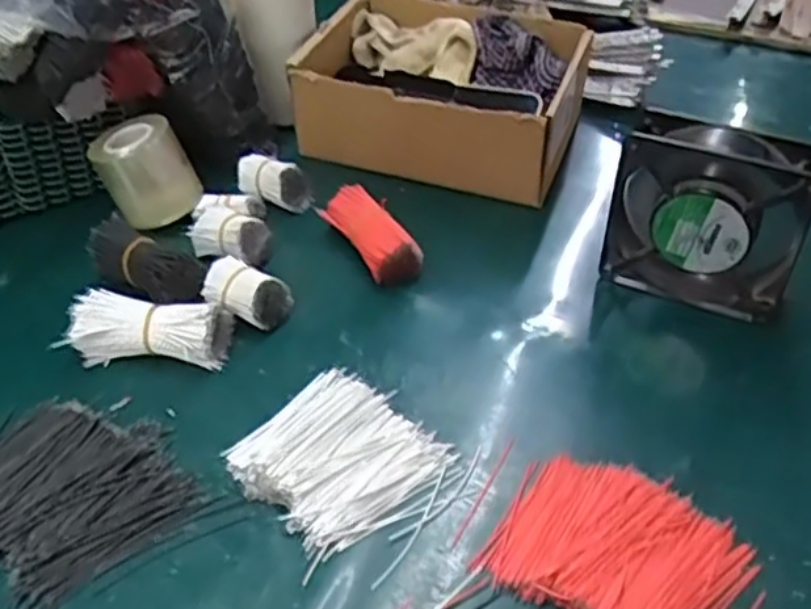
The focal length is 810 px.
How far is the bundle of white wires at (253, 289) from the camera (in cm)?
53.0
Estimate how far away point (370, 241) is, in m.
0.565
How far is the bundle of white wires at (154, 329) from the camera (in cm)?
50.4
